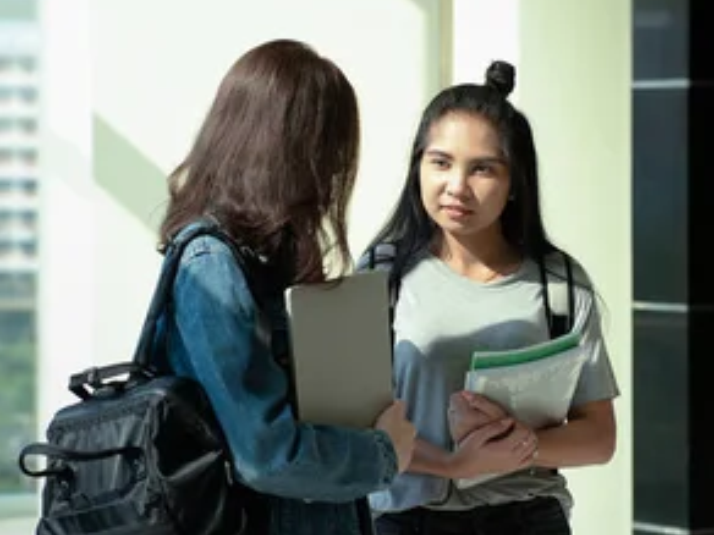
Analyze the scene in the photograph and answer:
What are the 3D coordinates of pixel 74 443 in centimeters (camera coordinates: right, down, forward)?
(-38, 24, 291)

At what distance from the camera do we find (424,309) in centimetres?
356

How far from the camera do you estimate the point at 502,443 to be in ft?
11.1

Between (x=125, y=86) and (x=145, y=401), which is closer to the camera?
(x=145, y=401)

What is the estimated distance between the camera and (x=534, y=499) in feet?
11.4

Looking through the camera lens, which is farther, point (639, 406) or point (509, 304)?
point (639, 406)

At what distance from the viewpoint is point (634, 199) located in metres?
7.54

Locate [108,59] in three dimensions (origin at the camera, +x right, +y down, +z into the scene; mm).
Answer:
(-712, -597, 6271)

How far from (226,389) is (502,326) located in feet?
2.50

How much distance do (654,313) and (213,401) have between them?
186 inches

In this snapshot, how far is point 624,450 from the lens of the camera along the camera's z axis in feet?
24.9

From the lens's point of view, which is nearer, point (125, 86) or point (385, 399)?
point (385, 399)

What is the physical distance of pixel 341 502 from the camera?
3.03 m

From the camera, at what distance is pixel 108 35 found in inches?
247

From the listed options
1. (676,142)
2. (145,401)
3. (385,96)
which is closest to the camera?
(145,401)

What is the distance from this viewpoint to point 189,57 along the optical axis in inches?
248

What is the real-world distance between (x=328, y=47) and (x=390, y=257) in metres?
2.66

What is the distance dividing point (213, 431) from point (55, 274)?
5985mm

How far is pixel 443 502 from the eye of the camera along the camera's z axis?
3431 mm

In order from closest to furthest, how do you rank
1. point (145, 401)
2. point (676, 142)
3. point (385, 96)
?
1. point (145, 401)
2. point (385, 96)
3. point (676, 142)

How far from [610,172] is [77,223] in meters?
1.98

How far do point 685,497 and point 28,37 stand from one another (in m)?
7.64

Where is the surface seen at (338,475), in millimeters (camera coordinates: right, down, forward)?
(-25, 279, 2935)
